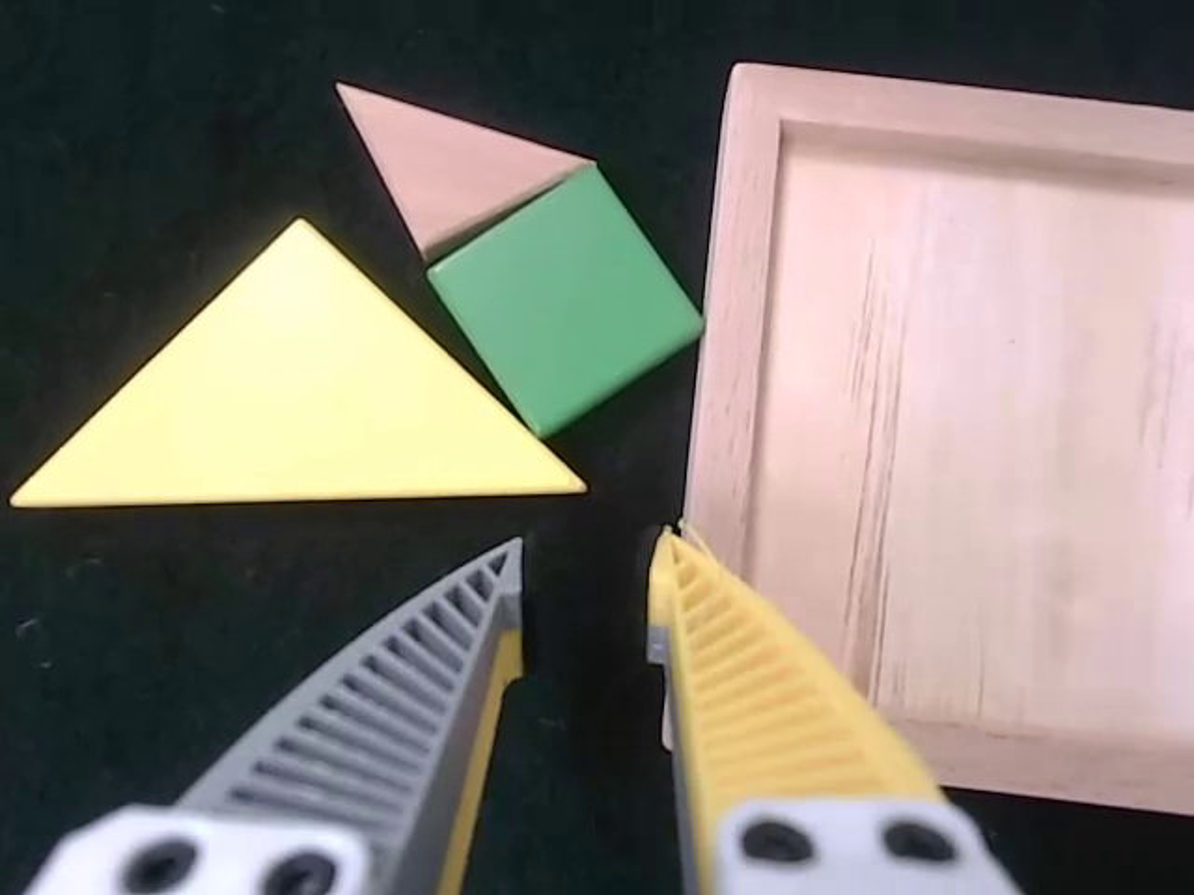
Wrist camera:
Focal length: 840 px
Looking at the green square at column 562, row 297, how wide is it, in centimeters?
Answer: 3.7 centimeters.
